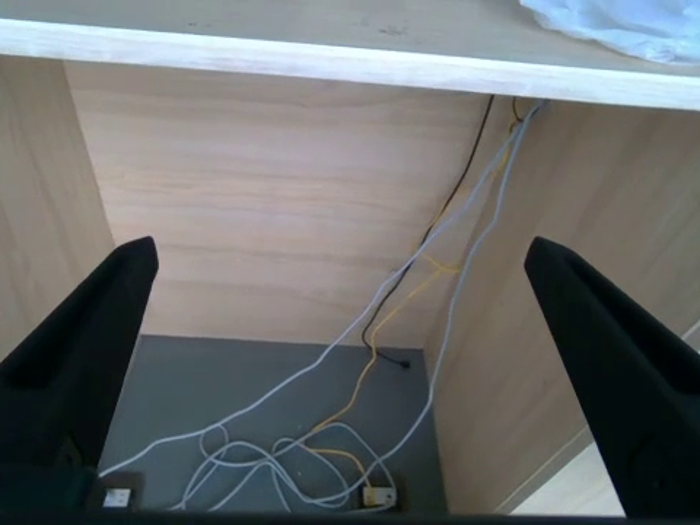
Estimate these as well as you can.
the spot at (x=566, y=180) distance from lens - 709mm
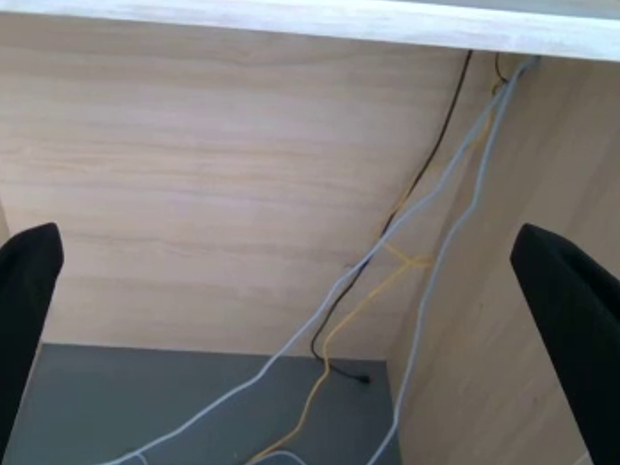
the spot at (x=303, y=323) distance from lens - 1182mm
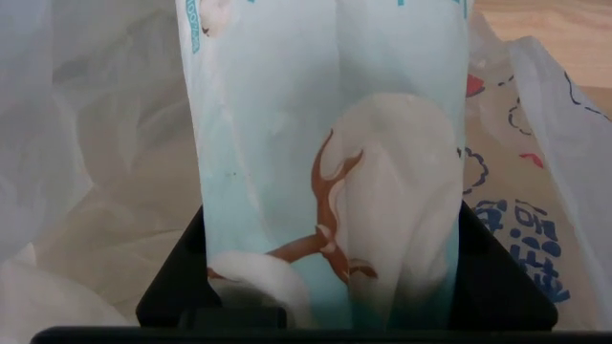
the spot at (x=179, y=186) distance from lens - 201mm
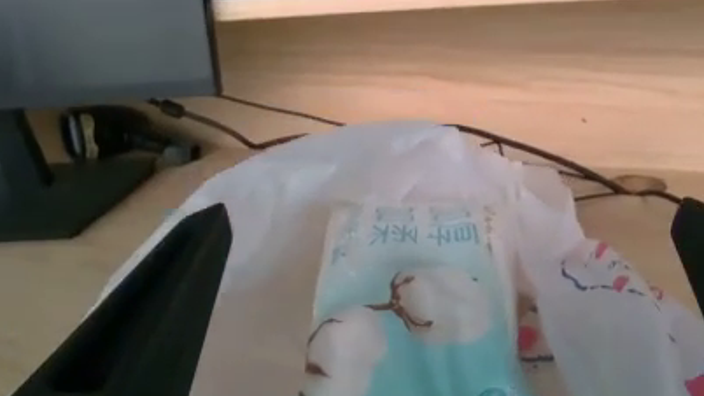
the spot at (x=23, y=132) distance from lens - 626mm
